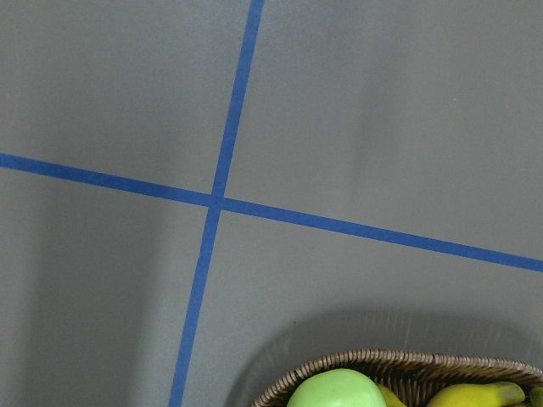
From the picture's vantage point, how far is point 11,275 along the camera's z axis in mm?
289

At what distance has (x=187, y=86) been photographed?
29.4 centimetres

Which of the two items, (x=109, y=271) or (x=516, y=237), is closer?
(x=109, y=271)

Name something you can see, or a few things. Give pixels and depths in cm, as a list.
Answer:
- basket (407, 361): 28.0 cm

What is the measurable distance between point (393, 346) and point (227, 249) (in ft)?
0.518

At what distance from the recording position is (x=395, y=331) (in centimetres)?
32.1

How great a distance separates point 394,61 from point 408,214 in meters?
0.122

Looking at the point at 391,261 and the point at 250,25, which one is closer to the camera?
the point at 250,25

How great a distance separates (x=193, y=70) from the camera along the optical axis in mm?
293

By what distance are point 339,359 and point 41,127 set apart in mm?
273

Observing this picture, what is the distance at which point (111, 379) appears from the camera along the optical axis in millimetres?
300

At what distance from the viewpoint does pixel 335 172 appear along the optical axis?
309 mm

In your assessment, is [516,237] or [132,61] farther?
[516,237]

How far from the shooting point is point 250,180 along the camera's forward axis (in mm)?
303

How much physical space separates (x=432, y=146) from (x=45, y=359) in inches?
13.50

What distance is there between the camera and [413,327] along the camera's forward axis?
32.2 cm

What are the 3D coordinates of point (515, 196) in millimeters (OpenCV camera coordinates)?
(203, -5, 325)

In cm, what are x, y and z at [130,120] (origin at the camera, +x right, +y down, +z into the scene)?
(-10.5, -6.0, 29.1)
